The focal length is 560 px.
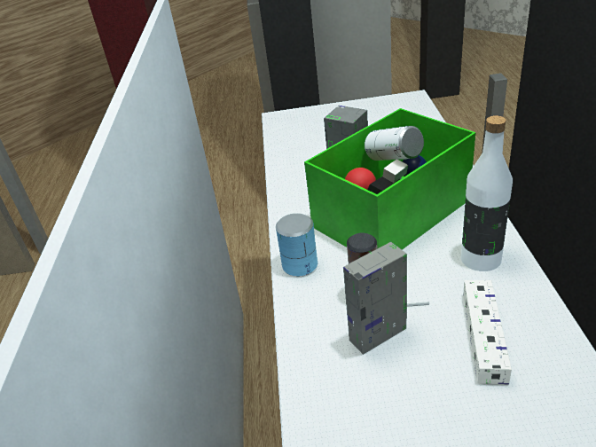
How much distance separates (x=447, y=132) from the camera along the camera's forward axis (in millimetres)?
1223

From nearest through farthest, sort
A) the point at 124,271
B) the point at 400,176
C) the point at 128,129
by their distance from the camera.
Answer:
the point at 124,271, the point at 128,129, the point at 400,176

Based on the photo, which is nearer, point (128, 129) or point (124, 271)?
point (124, 271)

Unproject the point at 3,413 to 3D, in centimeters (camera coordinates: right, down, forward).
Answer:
(-25.5, 16.5, 47.9)

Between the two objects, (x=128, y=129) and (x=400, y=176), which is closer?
(x=128, y=129)

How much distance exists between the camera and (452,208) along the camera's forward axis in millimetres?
1235

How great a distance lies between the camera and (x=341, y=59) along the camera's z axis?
2462mm

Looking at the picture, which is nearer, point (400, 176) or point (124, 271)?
point (124, 271)

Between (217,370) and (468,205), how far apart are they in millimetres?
854

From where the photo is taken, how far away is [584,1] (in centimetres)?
135.5

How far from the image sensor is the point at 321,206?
1.185 meters

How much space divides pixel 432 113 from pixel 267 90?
1070 mm

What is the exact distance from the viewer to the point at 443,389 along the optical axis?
0.884 meters

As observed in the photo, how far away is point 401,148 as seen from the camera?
44.73 inches

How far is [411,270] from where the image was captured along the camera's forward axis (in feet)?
3.633

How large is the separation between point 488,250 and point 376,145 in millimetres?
320

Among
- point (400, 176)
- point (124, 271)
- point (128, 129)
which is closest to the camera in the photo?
point (124, 271)

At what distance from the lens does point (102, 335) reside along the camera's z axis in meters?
0.729

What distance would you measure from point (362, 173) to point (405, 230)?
0.149 m

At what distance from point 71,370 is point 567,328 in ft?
2.557

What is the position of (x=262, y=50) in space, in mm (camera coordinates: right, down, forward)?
(-151, -742, 2409)

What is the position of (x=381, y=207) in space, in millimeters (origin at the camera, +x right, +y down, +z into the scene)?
(156, -29, 1051)

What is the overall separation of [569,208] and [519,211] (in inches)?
13.99
